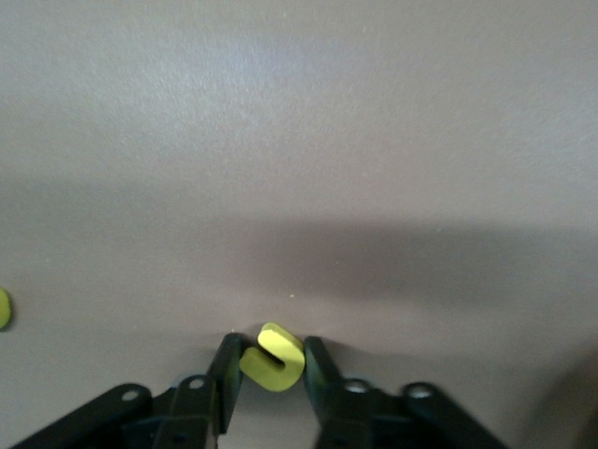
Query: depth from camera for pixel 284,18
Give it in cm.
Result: 13.8 cm
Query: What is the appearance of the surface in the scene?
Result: A plain, smooth greyish surface
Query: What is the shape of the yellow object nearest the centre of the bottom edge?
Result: It has a curved, hooked shape resembling the letter S or J.
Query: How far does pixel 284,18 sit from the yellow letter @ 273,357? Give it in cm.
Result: 13.8 cm
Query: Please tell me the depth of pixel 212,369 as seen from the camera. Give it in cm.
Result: 12.9 cm
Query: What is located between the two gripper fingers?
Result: A small yellow curved piece is located between the two gripper fingers.
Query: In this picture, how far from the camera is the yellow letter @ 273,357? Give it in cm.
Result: 15.7 cm
